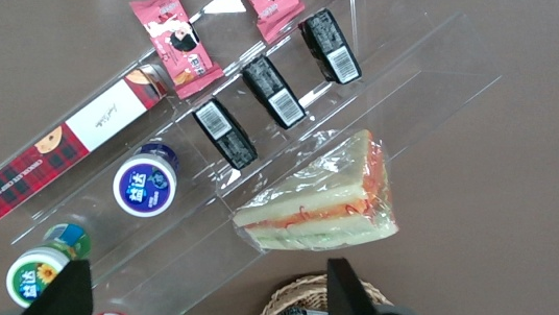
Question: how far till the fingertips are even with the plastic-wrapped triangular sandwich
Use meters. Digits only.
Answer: 0.145

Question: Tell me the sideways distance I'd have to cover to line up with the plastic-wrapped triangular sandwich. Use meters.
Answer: 0.080 to the right

